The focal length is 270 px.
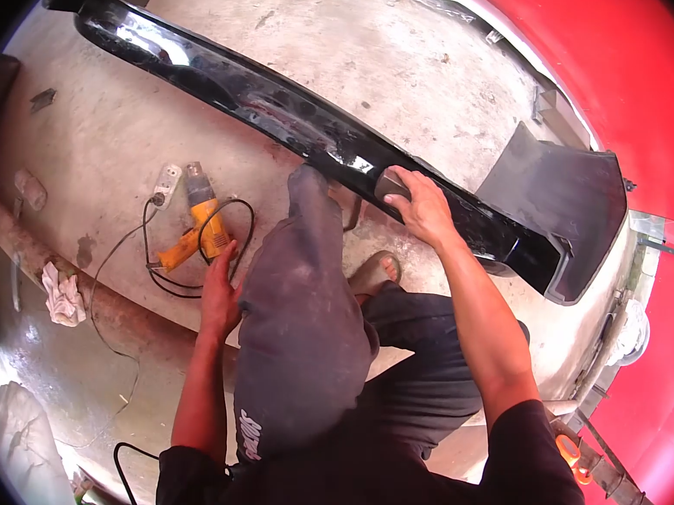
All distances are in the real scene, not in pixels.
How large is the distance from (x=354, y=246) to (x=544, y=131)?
966 millimetres

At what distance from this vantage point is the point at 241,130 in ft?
1.879

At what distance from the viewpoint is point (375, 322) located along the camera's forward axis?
1.953 feet

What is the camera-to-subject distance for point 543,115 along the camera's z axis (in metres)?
0.729

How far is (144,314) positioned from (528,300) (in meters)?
1.368

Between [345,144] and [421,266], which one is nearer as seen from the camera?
[345,144]

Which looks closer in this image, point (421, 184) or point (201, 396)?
point (201, 396)

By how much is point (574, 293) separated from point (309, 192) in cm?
64.5

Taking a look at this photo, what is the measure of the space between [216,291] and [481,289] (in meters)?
0.392

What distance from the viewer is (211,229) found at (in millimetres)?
563

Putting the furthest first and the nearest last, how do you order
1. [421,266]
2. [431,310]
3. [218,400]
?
[421,266], [431,310], [218,400]

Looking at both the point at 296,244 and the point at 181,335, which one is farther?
the point at 181,335

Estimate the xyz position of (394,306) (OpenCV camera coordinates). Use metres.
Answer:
(0.137, 0.129, 0.612)

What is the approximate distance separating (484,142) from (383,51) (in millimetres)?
443

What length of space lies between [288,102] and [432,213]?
0.989ft

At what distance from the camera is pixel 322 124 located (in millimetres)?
415

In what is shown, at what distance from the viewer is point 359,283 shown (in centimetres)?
68.8

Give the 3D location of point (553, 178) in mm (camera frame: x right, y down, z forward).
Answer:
(762, -273, 673)

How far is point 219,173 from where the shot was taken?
0.599m

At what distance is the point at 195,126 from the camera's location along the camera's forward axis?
0.549 m

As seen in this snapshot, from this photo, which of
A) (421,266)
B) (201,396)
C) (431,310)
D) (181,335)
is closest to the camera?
(201,396)

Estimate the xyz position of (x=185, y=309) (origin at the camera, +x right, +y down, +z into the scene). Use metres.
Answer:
(-0.449, 0.165, 0.676)

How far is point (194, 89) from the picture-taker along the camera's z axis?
362mm
